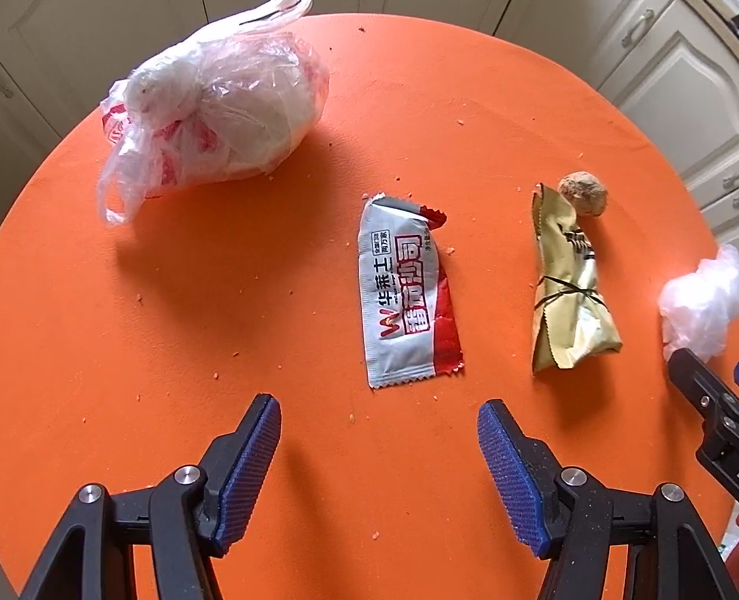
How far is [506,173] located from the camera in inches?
7.38

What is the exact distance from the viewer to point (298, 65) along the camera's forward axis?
0.14 metres

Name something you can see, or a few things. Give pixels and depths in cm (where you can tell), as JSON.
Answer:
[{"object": "crumpled white bag", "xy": [703, 305]}, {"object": "silver-and-red sachet", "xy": [404, 293], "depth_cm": 15.8}, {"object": "knotted plastic bag", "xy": [211, 118]}, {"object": "gold wrapper", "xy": [568, 293], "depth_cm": 14.4}, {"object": "round orange bench", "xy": [154, 311], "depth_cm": 14.8}, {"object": "small brown ball", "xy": [584, 193], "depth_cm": 16.4}]

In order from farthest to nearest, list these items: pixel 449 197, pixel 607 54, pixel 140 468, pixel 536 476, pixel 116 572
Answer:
pixel 607 54 → pixel 449 197 → pixel 140 468 → pixel 536 476 → pixel 116 572

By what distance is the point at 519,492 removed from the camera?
7.8 cm

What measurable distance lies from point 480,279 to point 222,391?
0.413 feet

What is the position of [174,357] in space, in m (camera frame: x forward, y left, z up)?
(0.144, 0.085, -0.024)

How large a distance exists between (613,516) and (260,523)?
0.432 ft

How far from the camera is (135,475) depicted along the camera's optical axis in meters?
0.13

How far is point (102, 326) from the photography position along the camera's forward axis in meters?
0.14

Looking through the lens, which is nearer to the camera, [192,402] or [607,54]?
[192,402]

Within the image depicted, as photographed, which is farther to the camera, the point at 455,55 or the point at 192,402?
the point at 455,55

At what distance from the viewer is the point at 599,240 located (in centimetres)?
18.5

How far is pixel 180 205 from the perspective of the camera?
0.531ft

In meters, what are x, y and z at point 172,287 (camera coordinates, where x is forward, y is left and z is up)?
(0.151, 0.090, 0.006)

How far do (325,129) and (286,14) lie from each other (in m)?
0.07

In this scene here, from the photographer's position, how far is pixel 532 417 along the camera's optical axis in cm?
15.5

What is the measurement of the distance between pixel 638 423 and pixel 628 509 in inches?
5.23
